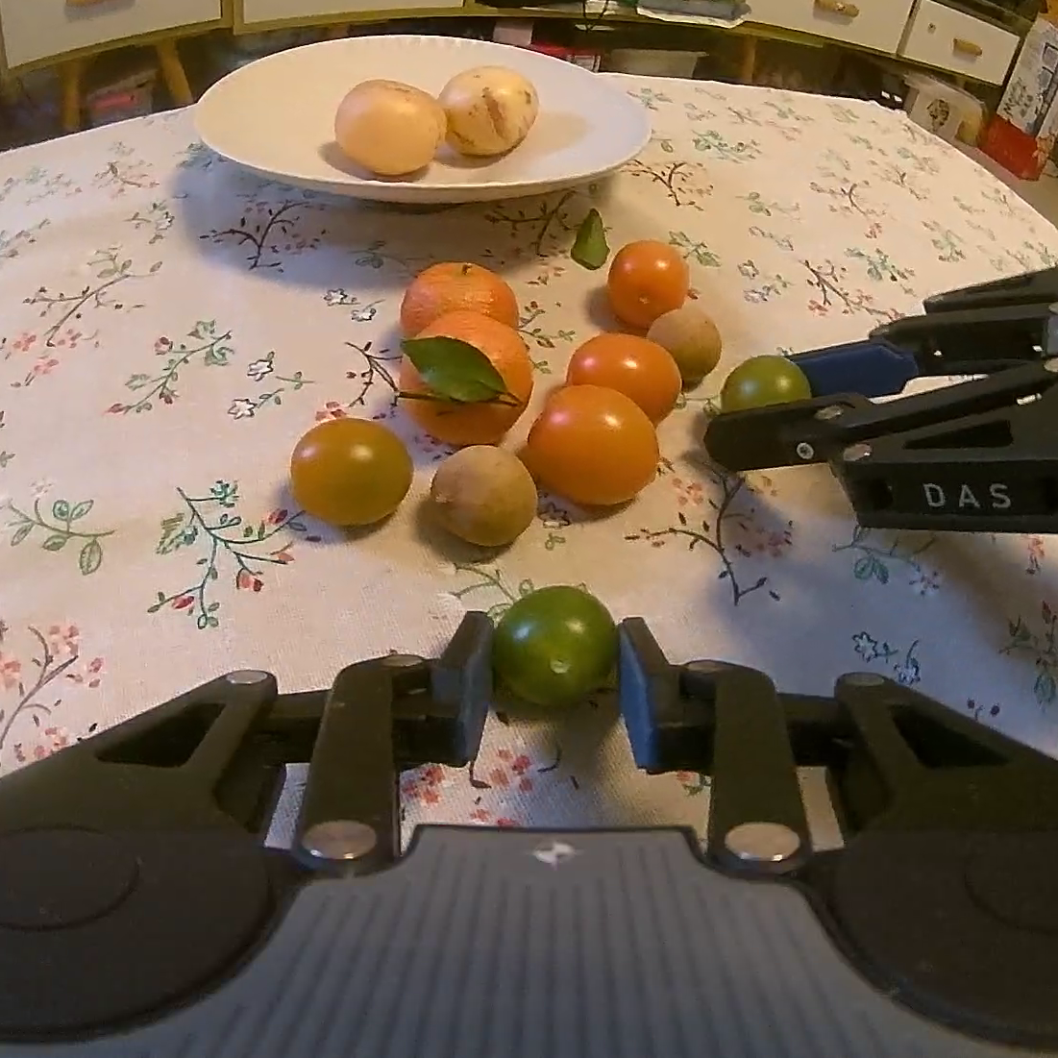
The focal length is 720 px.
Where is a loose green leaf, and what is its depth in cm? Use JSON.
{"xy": [591, 238], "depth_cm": 29.6}
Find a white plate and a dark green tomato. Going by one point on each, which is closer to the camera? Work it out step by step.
White plate: pixel (266, 118), depth ≈ 29.3 cm
Dark green tomato: pixel (554, 643), depth ≈ 14.3 cm
Depths: 14.3 < 29.3
Answer: dark green tomato
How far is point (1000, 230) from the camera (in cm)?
40.5
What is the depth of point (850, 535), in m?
0.208
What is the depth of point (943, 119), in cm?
147.8
